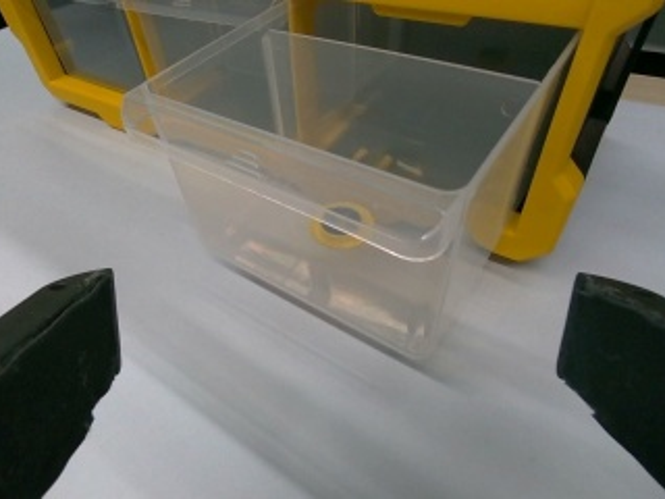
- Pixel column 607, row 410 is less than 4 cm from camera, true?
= No
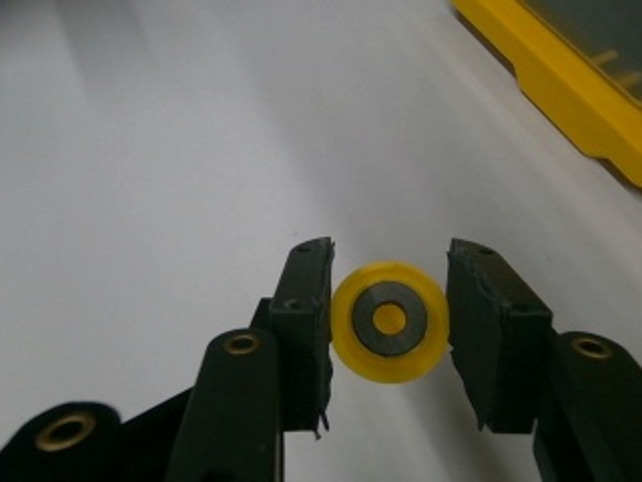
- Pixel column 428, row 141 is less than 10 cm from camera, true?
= No
